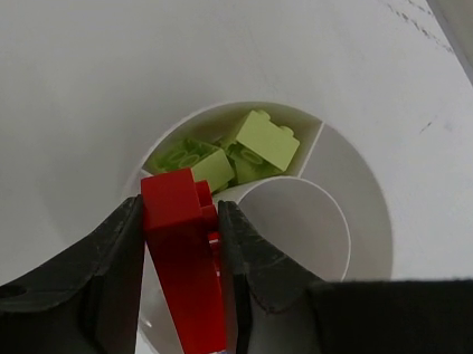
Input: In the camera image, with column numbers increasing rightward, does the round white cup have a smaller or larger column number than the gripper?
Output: Larger
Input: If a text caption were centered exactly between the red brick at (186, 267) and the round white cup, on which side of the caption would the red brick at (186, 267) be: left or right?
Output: Left
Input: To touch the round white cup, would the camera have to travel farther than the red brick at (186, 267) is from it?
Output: Yes
